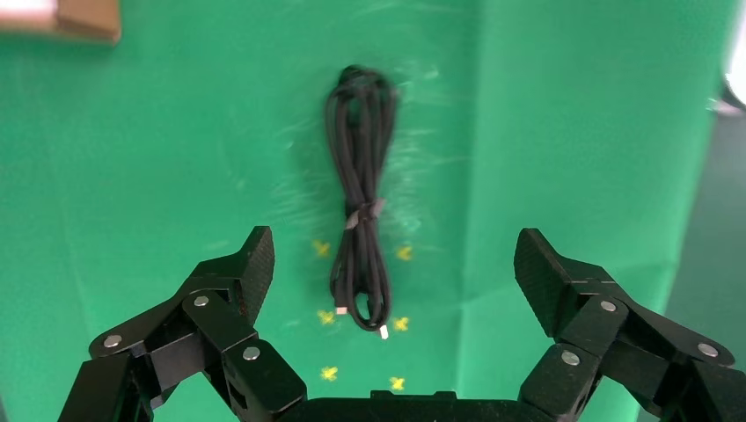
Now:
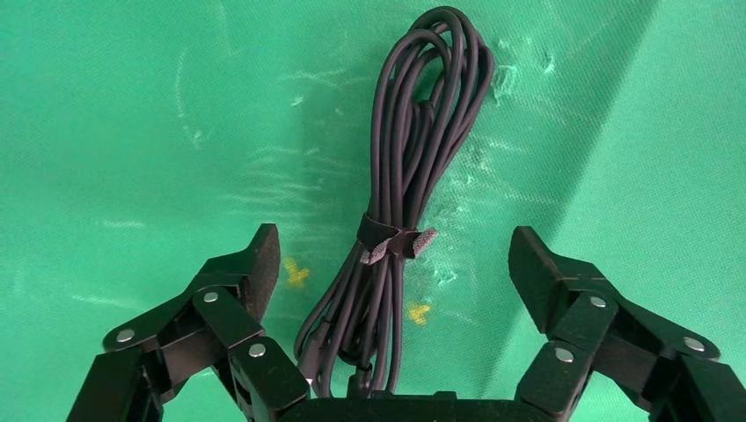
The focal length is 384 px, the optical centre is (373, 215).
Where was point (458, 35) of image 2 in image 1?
[364, 80]
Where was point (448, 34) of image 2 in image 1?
[362, 78]
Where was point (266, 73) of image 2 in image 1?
[266, 133]
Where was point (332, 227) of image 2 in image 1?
[331, 215]
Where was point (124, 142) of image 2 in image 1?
[201, 197]
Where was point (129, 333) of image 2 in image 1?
on the gripper
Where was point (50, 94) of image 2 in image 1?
[157, 181]
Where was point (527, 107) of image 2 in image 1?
[429, 105]
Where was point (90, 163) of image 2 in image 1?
[186, 214]
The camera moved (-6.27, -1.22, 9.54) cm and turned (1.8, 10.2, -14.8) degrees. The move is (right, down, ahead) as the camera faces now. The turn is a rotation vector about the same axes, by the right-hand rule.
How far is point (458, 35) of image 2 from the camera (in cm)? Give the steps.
In image 1: (364, 80)
Lens distortion: small
Without the rotation = (364, 80) rotated by (-1.8, -10.2, 14.8) degrees = (330, 85)
Shift in x = 330 - 458 = -128 px
Pixels from centre = 330 - 373 = -43 px
Depth = (focal length × move right - pixels from centre × move ahead) / shift = (384 × (-6.27) - (-43) × 9.54) / (-128) = (-2407.68 - (-410.22)) / (-128) = -1997.46 / (-128) = 15.6 cm
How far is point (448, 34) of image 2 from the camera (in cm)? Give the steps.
In image 1: (362, 78)
Lens distortion: small
Without the rotation = (362, 78) rotated by (-1.8, -10.2, 14.8) degrees = (328, 83)
Shift in x = 328 - 448 = -120 px
Pixels from centre = 328 - 373 = -45 px
Depth = (focal length × move right - pixels from centre × move ahead) / shift = (384 × (-6.27) - (-45) × 9.54) / (-120) = (-2407.68 - (-429.3)) / (-120) = -1978.38 / (-120) = 16.5 cm
